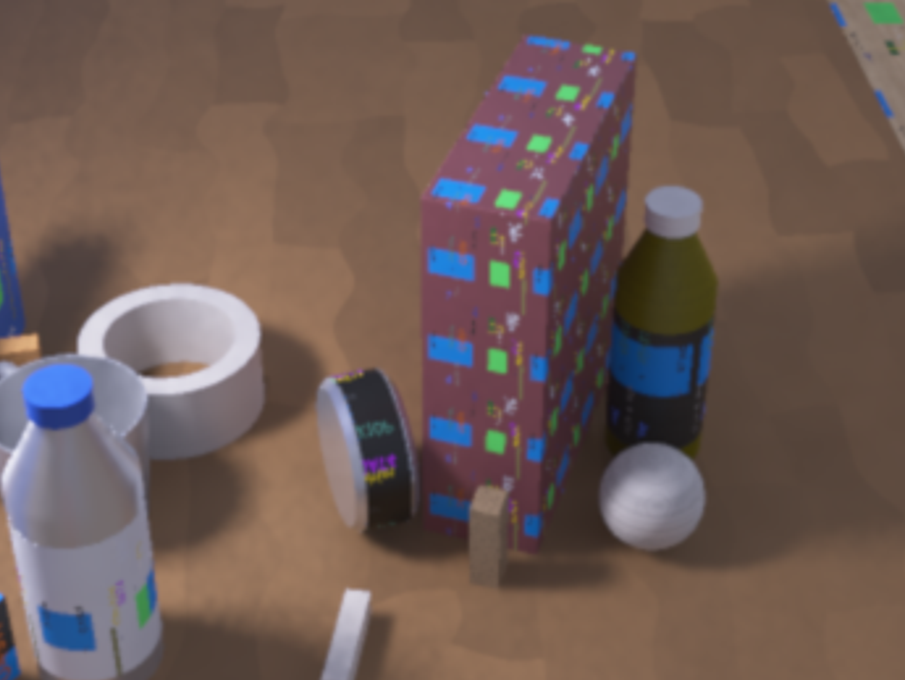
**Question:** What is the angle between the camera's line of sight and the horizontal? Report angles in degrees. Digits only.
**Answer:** 38

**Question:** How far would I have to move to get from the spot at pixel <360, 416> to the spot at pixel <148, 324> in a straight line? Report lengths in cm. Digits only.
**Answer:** 20.2

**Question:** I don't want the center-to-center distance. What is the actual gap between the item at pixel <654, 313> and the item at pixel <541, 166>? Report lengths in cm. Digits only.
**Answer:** 1.0

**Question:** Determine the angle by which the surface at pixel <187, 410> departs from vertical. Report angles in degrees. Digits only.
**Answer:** 0

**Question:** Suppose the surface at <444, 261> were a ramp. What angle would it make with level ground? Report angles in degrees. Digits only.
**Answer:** 90

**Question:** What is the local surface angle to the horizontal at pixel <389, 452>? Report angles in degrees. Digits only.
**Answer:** 53

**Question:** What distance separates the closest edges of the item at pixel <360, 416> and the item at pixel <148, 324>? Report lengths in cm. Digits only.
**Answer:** 5.5

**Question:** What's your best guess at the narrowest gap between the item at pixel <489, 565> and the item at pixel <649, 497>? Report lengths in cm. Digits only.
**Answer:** 5.3

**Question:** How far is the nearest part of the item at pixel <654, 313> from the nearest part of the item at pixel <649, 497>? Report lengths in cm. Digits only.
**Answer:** 2.3

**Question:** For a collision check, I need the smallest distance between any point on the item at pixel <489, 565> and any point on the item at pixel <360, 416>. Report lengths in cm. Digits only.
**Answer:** 3.3

